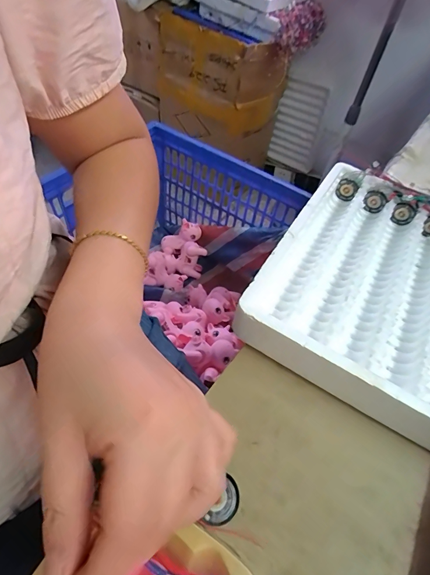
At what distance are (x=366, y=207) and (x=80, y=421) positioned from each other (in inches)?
14.41

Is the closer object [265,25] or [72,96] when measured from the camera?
[72,96]

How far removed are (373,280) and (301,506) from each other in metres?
0.20

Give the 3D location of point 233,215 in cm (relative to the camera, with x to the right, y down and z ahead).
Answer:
(6.1, -23.5, 110.6)

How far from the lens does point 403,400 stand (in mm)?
214

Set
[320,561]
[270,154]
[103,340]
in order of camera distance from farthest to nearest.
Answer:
1. [270,154]
2. [320,561]
3. [103,340]

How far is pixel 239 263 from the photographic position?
3.890ft

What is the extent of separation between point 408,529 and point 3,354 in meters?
0.28

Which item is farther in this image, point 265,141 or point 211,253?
point 265,141

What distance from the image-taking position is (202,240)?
1.26 m

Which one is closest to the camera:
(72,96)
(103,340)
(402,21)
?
(103,340)

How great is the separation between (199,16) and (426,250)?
124.8 centimetres

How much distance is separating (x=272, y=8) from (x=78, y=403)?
4.212 ft

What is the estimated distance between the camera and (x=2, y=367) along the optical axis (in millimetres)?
221

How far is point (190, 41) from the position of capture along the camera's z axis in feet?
3.78

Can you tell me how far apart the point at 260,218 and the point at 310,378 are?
0.84 metres

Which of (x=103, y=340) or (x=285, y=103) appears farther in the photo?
(x=285, y=103)

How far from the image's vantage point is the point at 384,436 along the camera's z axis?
24.1 cm

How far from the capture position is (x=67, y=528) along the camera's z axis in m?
0.13

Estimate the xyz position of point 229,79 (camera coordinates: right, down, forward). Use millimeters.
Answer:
(50, -699, 1129)

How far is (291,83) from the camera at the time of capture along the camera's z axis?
143.5 cm

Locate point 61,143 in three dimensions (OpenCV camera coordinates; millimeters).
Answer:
(-119, -112, 262)

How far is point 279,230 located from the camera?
3.326ft
